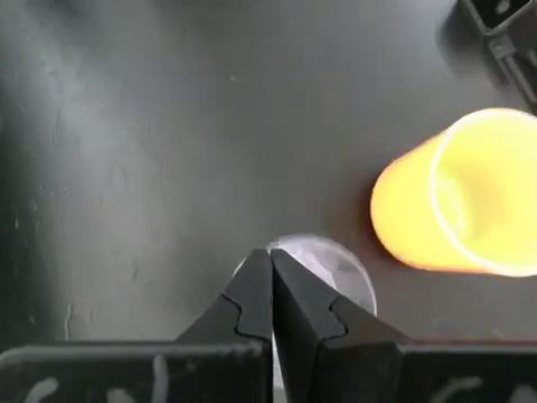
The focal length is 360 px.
The lateral shift required before the jaws line up with the orange handled mug at (481, 197) is 16.1 cm to the right.
The z-distance from the camera to the orange handled mug at (481, 197) is 25.2 cm.
